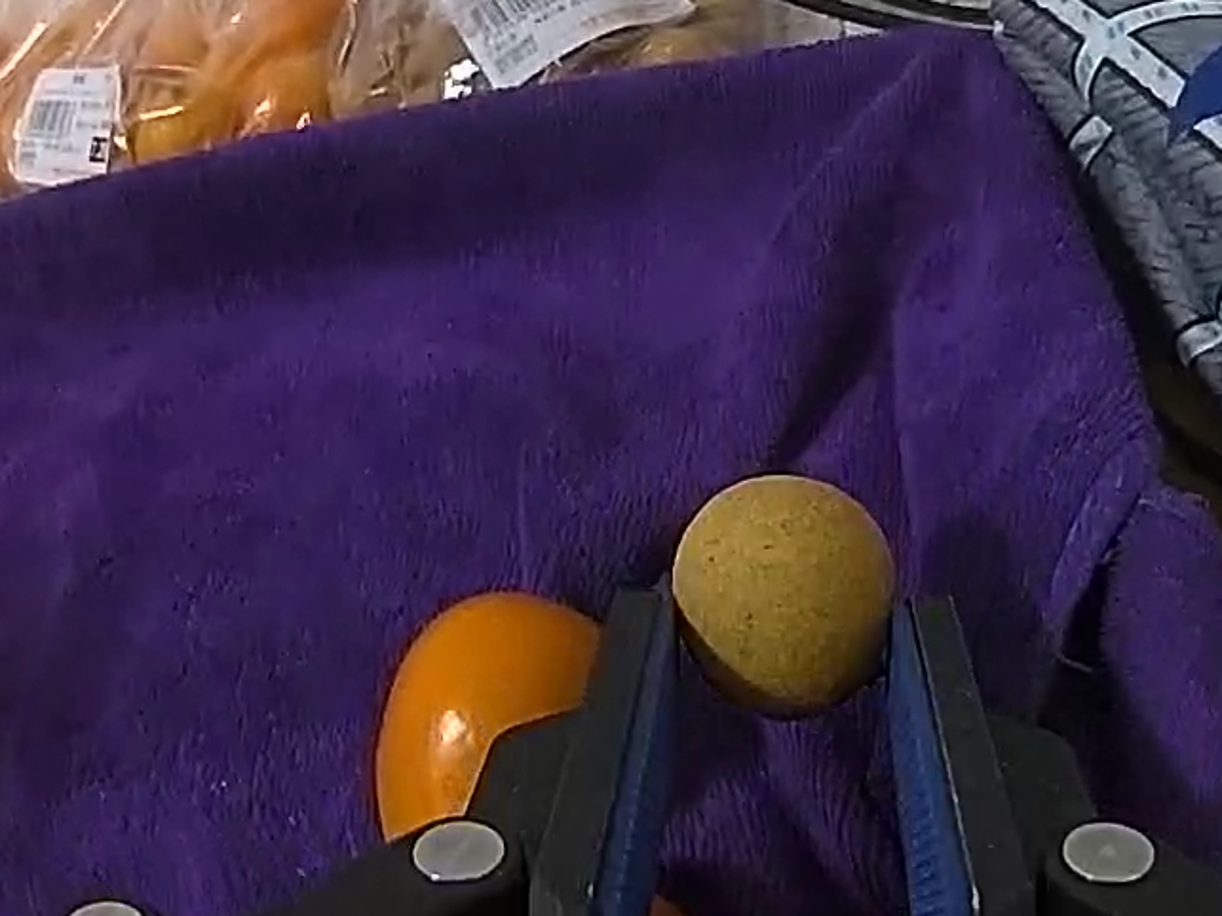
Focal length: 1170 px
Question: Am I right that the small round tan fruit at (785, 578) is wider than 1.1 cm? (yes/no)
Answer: yes

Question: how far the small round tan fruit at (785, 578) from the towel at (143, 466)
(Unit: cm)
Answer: 16.3

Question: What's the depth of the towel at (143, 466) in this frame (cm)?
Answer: 21.1

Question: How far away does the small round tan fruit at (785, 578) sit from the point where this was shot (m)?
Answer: 0.113

